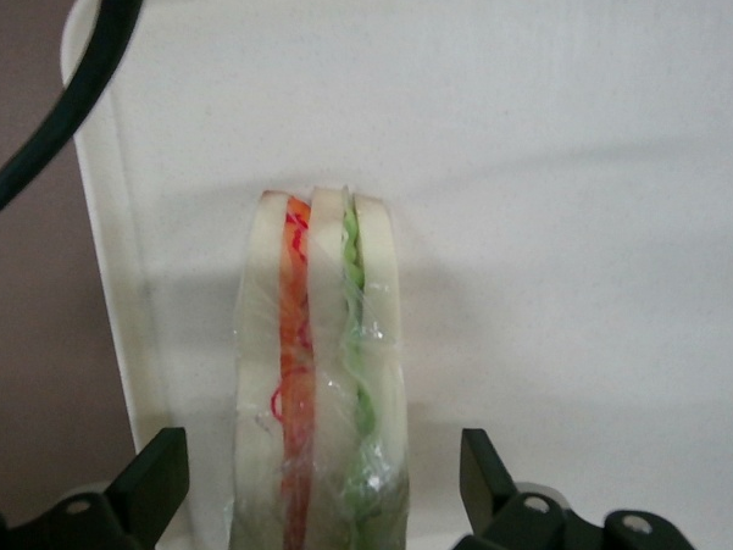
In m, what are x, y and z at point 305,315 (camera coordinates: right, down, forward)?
(-0.018, 0.012, 0.140)

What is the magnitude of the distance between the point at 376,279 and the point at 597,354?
0.097 m

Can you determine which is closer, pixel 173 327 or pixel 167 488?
pixel 167 488

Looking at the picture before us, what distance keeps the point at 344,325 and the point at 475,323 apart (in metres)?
0.066

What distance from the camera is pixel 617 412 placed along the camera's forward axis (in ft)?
0.608

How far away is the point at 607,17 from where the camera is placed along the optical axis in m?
0.161

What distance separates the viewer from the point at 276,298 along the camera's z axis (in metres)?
0.142

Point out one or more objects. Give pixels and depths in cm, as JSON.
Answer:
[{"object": "tray", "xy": [554, 168], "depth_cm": 17.2}, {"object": "wrapped sandwich", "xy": [320, 387], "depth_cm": 13.4}]

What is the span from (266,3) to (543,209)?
124 mm

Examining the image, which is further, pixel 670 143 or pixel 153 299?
pixel 153 299

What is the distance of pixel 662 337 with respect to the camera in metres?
0.178

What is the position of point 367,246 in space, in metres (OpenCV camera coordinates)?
(0.000, -0.009, 0.152)

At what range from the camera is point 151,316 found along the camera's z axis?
19.4 cm

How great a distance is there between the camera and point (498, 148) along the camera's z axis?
6.77 inches

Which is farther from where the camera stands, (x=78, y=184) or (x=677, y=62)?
(x=78, y=184)

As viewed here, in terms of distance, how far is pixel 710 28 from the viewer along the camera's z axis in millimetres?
159

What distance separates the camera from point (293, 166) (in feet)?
0.588
